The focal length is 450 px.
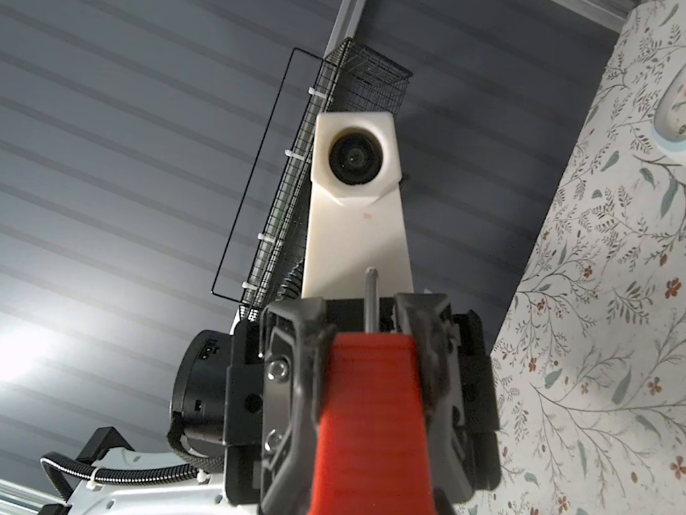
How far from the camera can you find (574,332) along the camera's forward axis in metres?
0.472

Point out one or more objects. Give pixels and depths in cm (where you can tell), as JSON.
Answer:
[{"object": "red padlock", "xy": [365, 458], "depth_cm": 7.3}, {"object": "thin metal stem", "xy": [371, 299]}]

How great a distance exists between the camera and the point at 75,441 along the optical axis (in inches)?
29.55

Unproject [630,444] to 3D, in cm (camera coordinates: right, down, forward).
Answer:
(23.5, 14.3, 34.5)

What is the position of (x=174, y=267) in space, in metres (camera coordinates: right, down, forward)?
(-0.256, 0.015, 0.709)

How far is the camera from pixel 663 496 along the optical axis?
302 mm

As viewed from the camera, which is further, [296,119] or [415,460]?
[296,119]

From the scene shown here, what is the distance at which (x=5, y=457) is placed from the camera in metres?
0.760

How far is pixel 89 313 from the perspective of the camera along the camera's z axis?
0.722 metres

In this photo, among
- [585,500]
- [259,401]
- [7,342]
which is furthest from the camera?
[7,342]

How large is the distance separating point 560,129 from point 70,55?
73.1 cm

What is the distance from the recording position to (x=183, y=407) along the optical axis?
23.5 centimetres

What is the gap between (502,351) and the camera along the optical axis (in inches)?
24.64

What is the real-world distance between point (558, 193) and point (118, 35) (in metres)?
0.665

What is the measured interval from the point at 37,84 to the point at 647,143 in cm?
80.1

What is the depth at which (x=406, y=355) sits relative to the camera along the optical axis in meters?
0.092

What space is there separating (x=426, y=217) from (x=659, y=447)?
0.438 metres

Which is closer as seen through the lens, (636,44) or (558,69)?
(636,44)
